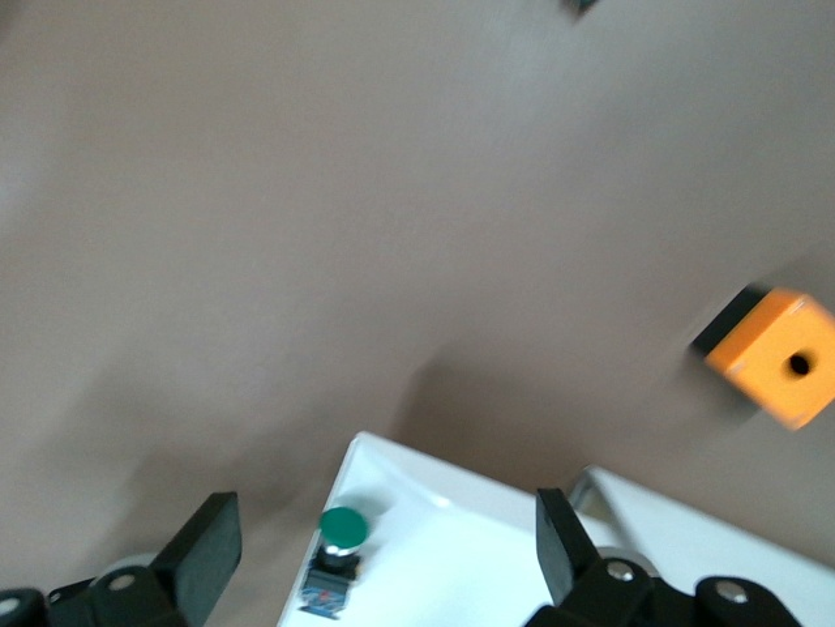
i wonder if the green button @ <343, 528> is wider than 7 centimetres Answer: Nope.
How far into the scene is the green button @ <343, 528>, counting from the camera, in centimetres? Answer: 36.9 centimetres.
